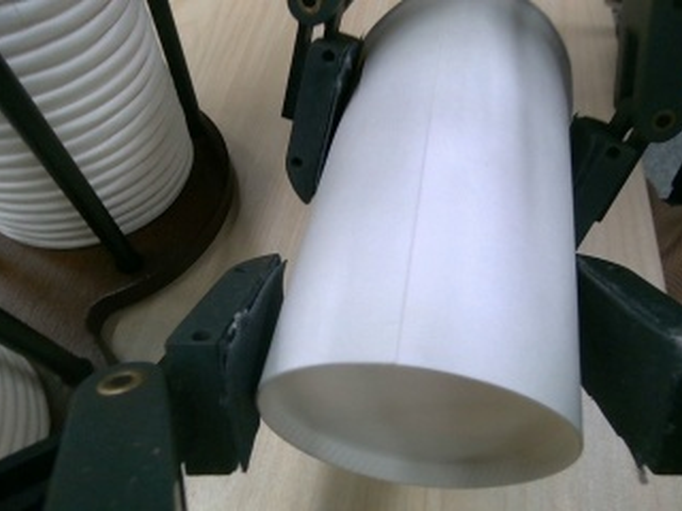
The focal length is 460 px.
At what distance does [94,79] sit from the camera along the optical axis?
125mm

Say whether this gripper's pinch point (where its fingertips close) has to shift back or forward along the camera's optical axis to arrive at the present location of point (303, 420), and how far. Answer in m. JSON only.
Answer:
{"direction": "back", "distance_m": 0.035}

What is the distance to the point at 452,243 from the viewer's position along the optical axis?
0.061 meters

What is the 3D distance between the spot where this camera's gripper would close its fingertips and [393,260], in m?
0.053

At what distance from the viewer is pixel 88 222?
135 millimetres

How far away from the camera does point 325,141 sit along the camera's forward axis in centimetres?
11.2

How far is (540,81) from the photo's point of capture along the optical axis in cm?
9.4

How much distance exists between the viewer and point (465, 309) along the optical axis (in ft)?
0.181

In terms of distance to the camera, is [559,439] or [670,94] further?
[670,94]

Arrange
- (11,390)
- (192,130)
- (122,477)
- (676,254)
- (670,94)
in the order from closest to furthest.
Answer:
(122,477)
(670,94)
(11,390)
(192,130)
(676,254)

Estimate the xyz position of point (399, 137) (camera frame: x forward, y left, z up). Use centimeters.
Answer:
(7.5, -1.0, 1.9)

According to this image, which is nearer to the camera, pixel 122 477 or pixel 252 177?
pixel 122 477

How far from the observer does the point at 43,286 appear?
0.158m

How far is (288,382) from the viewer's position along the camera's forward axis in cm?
6.5

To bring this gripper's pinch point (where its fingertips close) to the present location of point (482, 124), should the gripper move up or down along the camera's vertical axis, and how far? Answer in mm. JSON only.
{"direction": "up", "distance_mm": 29}

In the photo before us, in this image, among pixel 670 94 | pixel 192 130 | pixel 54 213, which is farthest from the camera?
pixel 192 130

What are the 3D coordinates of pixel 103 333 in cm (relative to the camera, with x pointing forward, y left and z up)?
(16.1, 7.9, -2.6)

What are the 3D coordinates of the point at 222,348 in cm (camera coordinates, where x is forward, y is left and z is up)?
(6.6, 1.6, -1.3)

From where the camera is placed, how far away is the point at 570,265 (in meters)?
0.069

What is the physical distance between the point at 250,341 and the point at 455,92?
0.054 metres

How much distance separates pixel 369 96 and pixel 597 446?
0.131 meters

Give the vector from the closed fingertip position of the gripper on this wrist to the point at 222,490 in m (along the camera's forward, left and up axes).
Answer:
(0.025, 0.053, -0.061)

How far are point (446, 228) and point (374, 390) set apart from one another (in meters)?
0.024

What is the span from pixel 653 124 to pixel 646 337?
0.056 metres

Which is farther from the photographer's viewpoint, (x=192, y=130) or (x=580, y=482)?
(x=192, y=130)

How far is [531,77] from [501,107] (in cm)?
1.5

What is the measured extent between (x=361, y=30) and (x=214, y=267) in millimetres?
157
